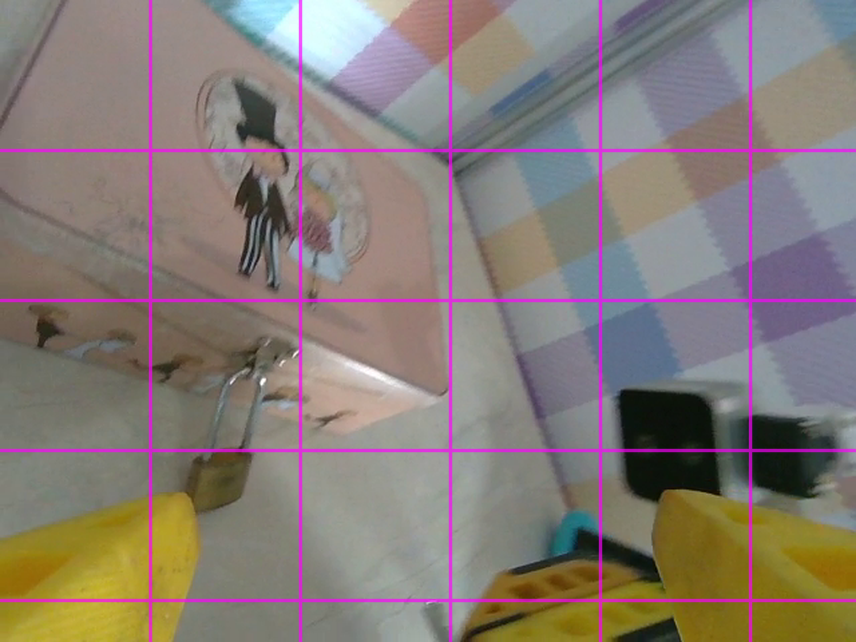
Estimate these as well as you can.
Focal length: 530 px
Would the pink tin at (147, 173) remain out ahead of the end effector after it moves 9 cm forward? yes
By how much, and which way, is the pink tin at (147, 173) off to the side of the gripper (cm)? left by 11
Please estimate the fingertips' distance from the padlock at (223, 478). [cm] 19
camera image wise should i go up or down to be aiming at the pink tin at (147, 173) up
